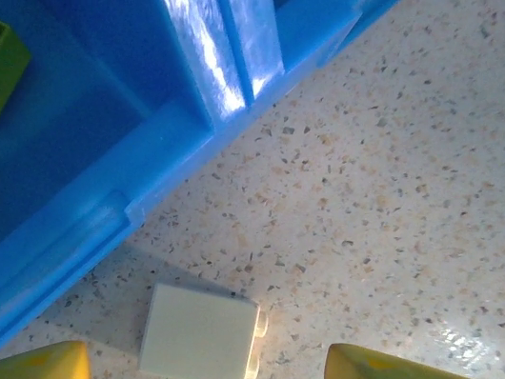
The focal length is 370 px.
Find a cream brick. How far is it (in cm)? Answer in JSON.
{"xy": [199, 336], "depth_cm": 13.0}
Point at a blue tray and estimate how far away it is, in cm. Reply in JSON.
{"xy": [182, 114], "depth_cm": 9.3}
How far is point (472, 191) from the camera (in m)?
0.15
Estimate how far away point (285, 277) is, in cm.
14.8
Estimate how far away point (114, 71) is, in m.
0.14
